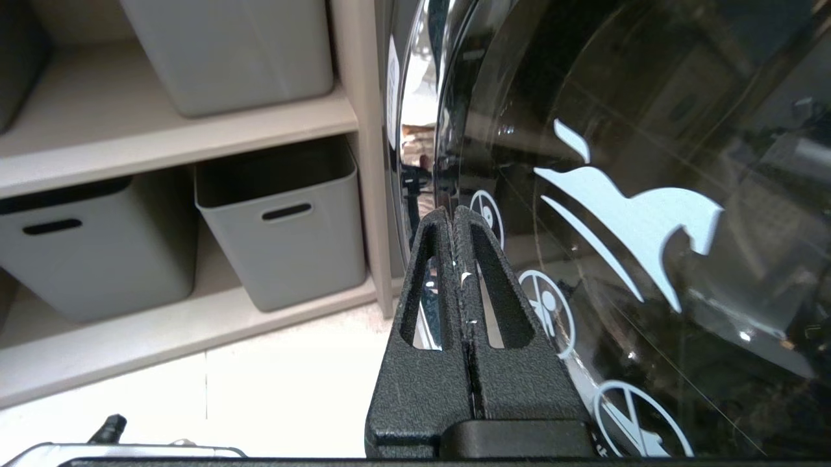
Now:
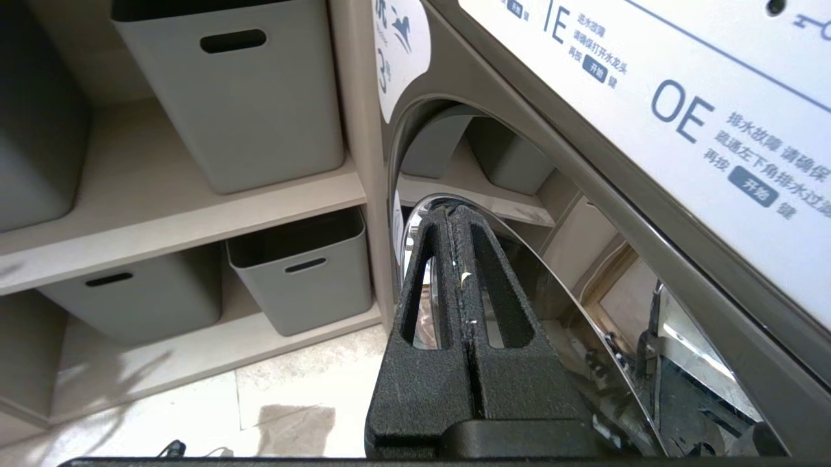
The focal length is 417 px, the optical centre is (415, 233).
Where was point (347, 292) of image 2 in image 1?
[336, 256]
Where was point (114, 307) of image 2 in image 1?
[61, 266]
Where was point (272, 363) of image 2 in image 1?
[249, 344]
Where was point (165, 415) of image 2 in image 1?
[120, 403]
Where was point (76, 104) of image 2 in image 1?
[27, 29]
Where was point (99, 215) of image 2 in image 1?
[37, 137]
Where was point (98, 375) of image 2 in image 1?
[42, 358]
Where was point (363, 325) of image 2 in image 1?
[356, 302]
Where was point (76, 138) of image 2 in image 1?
[21, 60]
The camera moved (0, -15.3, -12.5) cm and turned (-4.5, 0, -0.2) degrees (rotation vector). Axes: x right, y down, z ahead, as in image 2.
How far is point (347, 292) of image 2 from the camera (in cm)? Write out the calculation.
Match in image 1: (336, 256)
Lens distortion: small
Corrected for the turn = (336, 256) rotated by (4.5, 0, 0.2) degrees = (336, 223)
Shift in y = 223 - 292 = -69 px
Pixels from centre = 223 - 233 = -10 px
Depth = (focal length · move down - pixels from centre · move ahead) / shift = (417 · (-15.3) - (-10) · (-12.5)) / (-69) = (-6380.1 - 125) / (-69) = -6505.1 / (-69) = 94.3 cm
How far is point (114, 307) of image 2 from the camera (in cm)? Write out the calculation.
Match in image 1: (61, 266)
Lens distortion: small
Corrected for the turn = (61, 266) rotated by (4.5, 0, 0.2) degrees = (62, 232)
Shift in y = 232 - 307 = -75 px
Pixels from centre = 232 - 233 = -1 px
Depth = (focal length · move down - pixels from centre · move ahead) / shift = (417 · (-15.3) - (-1) · (-12.5)) / (-75) = (-6380.1 - 12.5) / (-75) = -6392.6 / (-75) = 85.2 cm
